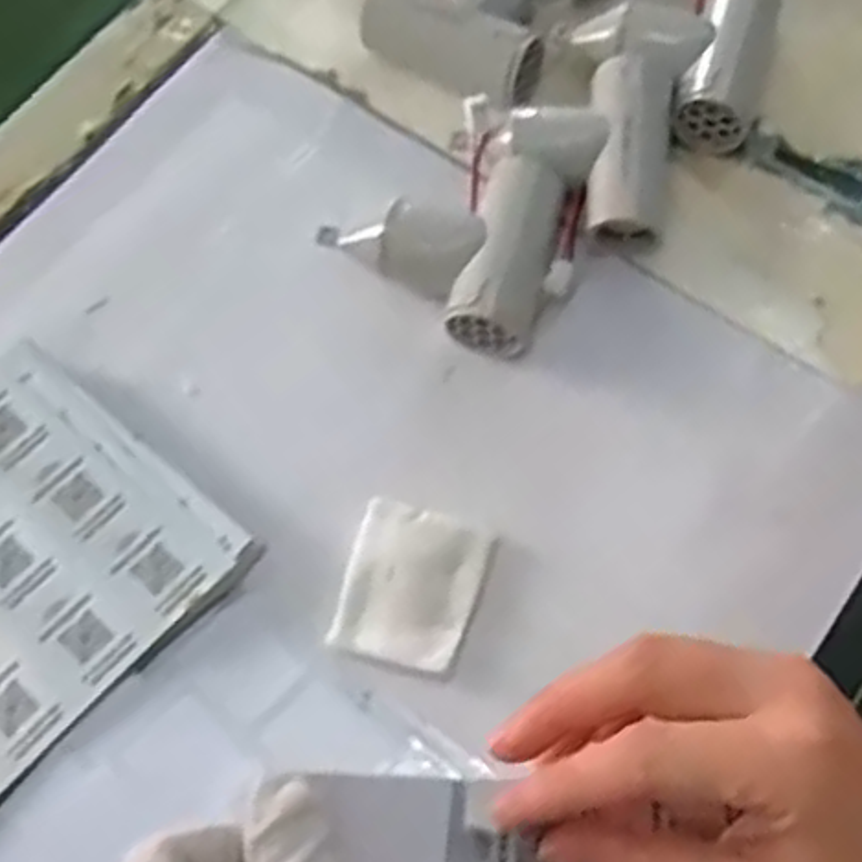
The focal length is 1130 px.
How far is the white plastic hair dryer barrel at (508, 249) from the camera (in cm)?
46.6
